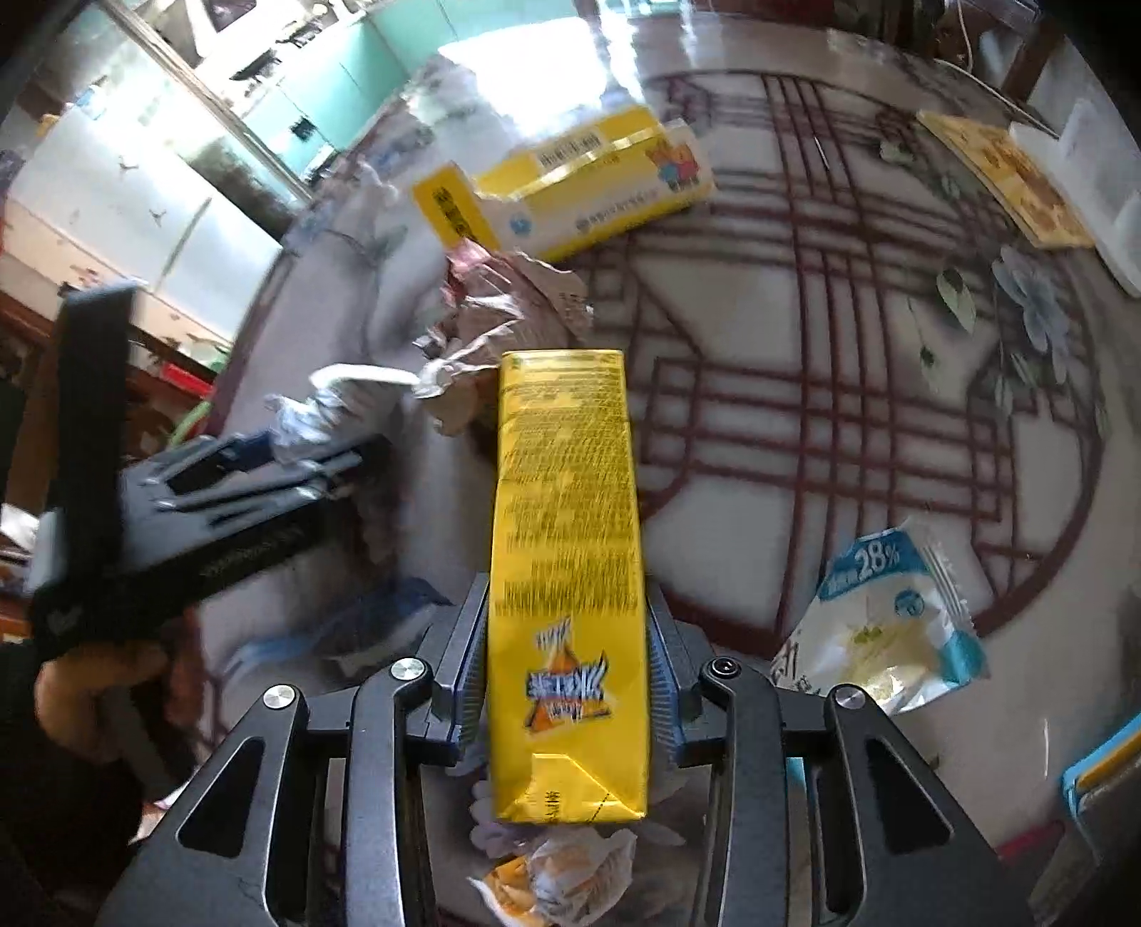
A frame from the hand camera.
### For my lab report, what is the width of the tall yellow drink carton? In centimeters, please. Tell me briefly.
The tall yellow drink carton: about 3.8 centimetres.

### Estimate the camera's range to the tall yellow drink carton. In centimeters, please. Tell me briefly.
Looks like 10.5 centimetres.

